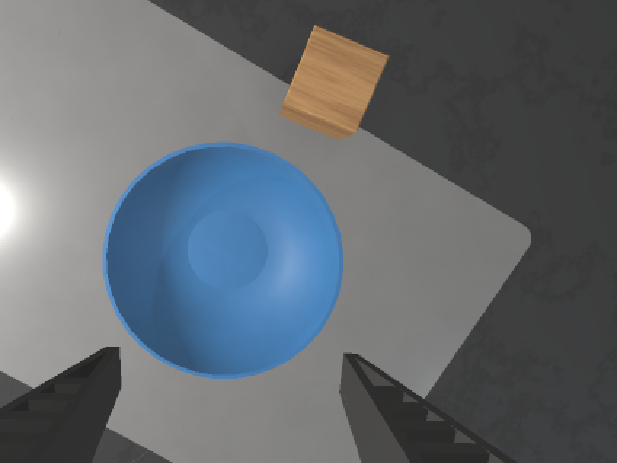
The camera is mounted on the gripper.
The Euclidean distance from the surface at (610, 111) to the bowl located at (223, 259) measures 34.3 cm.
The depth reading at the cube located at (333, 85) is 26.6 cm.
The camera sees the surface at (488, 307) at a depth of 36.8 cm.
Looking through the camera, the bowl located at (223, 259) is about 32.2 cm away.
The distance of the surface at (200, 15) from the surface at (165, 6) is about 2.9 cm.
